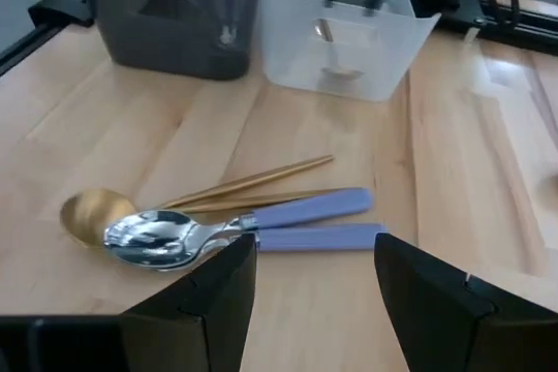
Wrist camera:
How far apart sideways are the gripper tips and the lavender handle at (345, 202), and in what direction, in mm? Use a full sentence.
Centering the tool tip on the lavender handle at (345, 202) calls for a sideways translation of 27 mm to the right.
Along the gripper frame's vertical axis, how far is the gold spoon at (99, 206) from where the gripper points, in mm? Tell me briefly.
It's 21 mm down.
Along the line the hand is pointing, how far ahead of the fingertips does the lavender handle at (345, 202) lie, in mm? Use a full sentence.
The remaining forward travel before the fingers are even with the lavender handle at (345, 202) is 112 mm.
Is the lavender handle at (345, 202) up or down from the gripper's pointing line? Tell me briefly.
Move down.
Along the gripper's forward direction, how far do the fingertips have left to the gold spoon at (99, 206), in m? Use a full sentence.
The along-axis distance from the fingertips to the gold spoon at (99, 206) works out to 0.078 m.
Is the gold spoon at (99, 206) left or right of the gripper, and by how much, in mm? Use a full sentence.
The left-right offset of the gold spoon at (99, 206) with respect to the end effector is 119 mm to the left.
